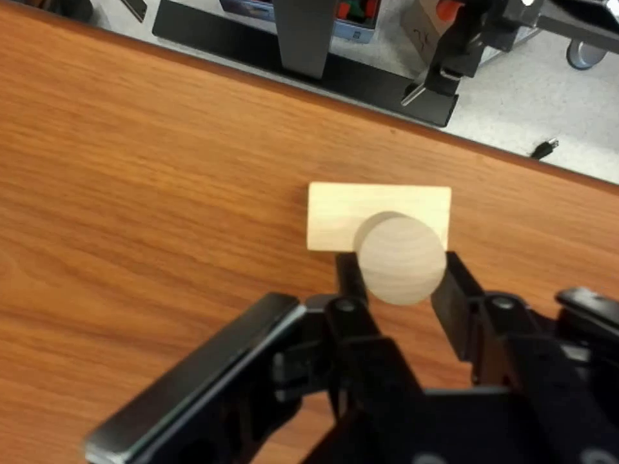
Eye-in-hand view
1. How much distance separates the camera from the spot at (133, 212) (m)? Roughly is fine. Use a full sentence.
Measured from the camera, the spot at (133, 212) is 0.24 metres away.
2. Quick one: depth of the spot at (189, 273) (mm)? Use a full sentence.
From the lens, the spot at (189, 273) is about 247 millimetres away.
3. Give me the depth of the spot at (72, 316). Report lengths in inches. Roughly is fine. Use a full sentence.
The spot at (72, 316) lies at roughly 10 inches from the camera.
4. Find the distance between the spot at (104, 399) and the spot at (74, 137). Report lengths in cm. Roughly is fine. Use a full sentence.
A straight line from the spot at (104, 399) to the spot at (74, 137) would be 14 centimetres long.
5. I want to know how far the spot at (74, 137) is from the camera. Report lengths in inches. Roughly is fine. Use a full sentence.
From where the picture was taken, the spot at (74, 137) is about 10 inches away.
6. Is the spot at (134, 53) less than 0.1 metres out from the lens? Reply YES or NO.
NO
